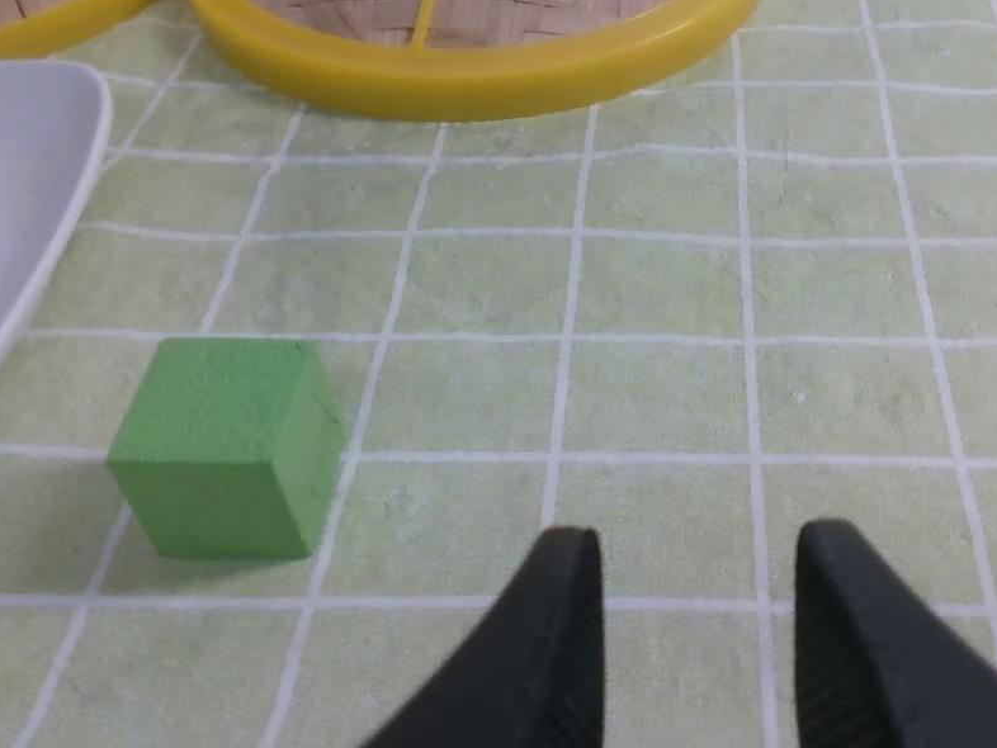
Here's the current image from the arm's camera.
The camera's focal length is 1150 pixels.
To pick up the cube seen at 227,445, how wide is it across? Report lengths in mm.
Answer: The cube seen at 227,445 has a width of 51 millimetres.
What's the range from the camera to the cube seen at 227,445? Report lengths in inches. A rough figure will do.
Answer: The cube seen at 227,445 lies at roughly 9 inches from the camera.
